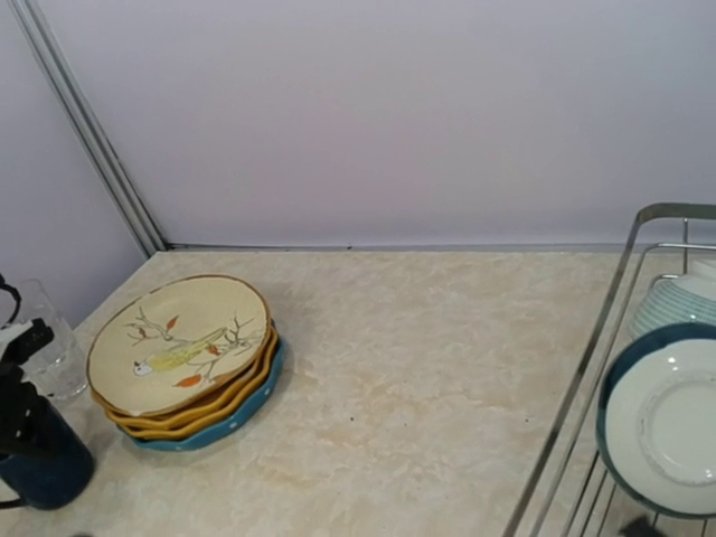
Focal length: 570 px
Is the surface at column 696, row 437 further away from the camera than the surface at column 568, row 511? No.
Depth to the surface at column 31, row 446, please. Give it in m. 0.460
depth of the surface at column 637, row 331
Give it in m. 0.343
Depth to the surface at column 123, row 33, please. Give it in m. 0.726
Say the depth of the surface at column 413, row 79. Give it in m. 0.590
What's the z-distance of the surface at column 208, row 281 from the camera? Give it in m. 0.640
